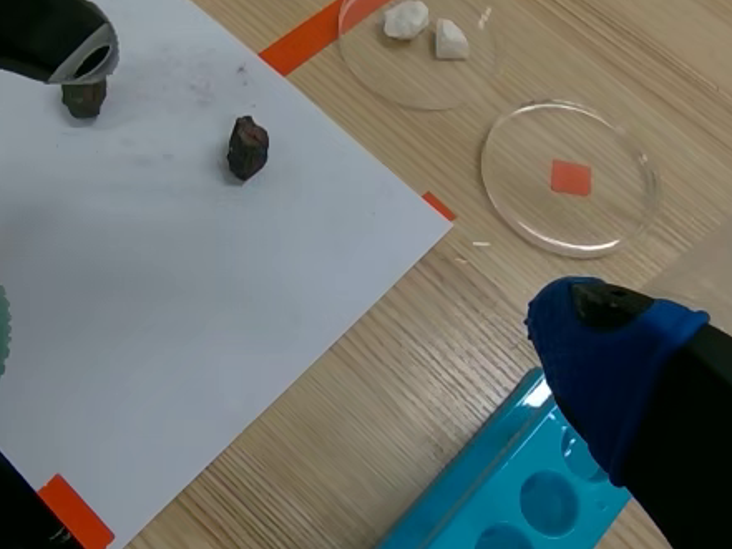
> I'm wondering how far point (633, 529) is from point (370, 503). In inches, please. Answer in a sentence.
They're about 4.5 inches apart.
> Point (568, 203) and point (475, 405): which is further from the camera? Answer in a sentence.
Point (568, 203) lies farther out.
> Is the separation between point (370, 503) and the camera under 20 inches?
yes
